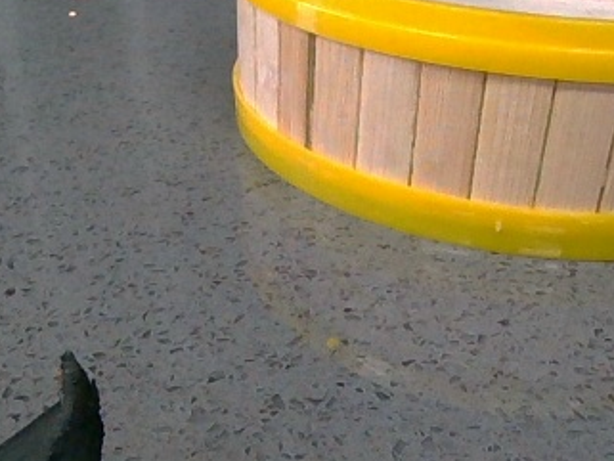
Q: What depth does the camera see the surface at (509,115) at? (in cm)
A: Approx. 19.9cm
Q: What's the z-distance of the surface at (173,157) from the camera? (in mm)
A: Approx. 270mm
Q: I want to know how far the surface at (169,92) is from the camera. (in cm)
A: Approx. 32.2cm
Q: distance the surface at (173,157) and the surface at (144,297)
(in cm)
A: Approx. 8.3cm
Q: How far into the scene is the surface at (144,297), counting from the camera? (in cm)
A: Approx. 19.8cm
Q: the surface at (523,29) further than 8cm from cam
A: Yes
